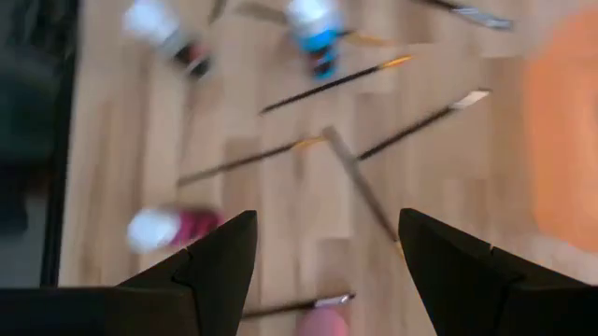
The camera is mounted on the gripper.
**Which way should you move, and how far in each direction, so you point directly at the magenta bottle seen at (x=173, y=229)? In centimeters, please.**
left 11.6 and down 7.5

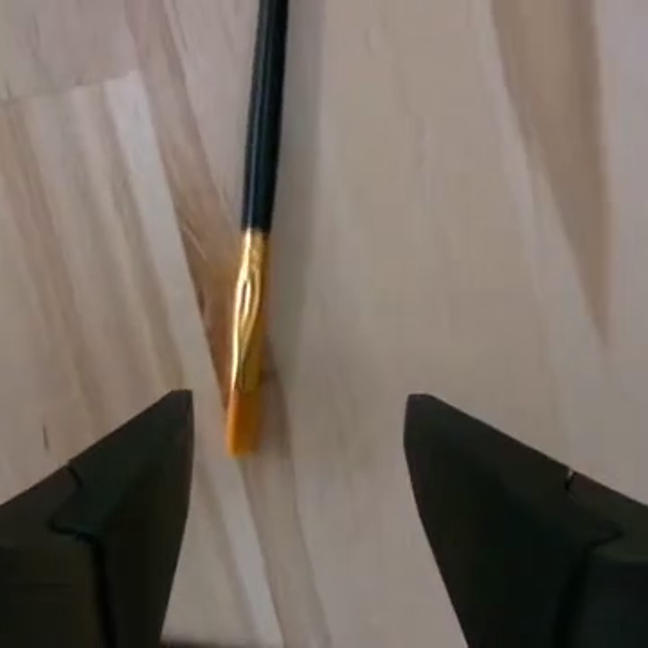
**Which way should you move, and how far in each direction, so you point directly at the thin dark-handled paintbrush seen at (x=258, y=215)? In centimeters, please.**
left 0.8 and up 3.2

